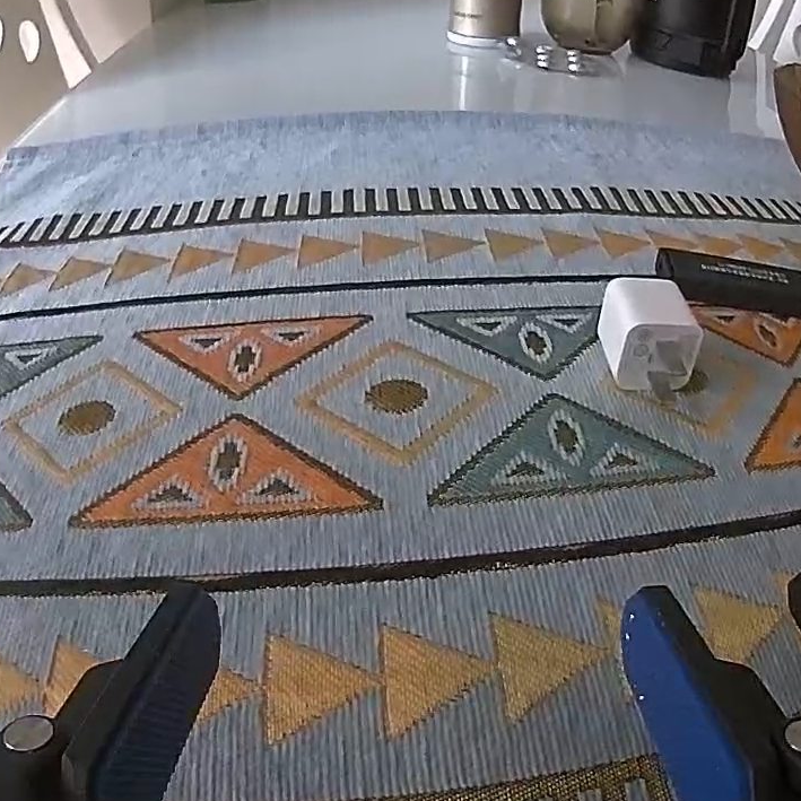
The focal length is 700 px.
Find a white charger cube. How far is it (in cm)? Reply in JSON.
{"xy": [650, 334], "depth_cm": 20.6}
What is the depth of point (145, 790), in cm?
7.5
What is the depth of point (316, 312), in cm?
24.6
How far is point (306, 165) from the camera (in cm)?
34.6
